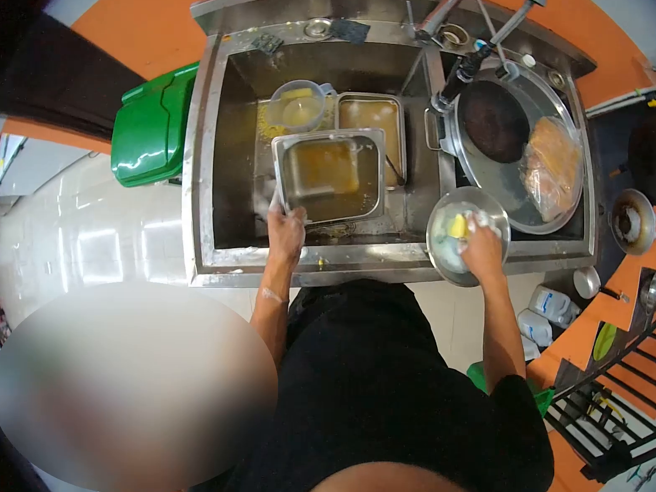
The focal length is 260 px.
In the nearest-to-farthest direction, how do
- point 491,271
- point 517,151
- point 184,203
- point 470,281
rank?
point 491,271, point 470,281, point 184,203, point 517,151

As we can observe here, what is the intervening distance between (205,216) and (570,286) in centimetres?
174.6

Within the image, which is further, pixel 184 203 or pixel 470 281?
pixel 184 203

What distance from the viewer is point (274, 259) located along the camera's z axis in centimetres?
38.8

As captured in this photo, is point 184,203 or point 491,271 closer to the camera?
point 491,271

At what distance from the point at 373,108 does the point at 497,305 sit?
2.184 ft

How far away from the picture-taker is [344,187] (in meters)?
0.494

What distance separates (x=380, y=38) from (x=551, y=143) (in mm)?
510

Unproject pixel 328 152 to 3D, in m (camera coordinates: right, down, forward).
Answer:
(-0.002, -0.179, 0.473)

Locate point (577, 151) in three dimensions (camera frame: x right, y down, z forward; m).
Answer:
(0.680, -0.277, 0.416)

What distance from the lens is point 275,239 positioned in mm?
392

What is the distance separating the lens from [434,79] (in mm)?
483

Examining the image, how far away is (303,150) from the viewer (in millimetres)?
486

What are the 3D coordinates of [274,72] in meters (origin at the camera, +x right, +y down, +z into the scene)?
(-0.175, -0.518, 0.630)

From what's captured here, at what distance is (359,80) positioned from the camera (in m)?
0.693

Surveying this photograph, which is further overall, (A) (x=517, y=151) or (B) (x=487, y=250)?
(A) (x=517, y=151)

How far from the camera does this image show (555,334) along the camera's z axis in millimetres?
1000

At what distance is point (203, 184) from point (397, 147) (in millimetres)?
552

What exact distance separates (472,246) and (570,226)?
50.7cm

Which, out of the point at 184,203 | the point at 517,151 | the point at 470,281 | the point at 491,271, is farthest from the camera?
the point at 517,151

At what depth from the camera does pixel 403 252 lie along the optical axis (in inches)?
20.57

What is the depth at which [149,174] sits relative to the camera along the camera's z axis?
649 millimetres

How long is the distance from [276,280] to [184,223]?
0.997ft
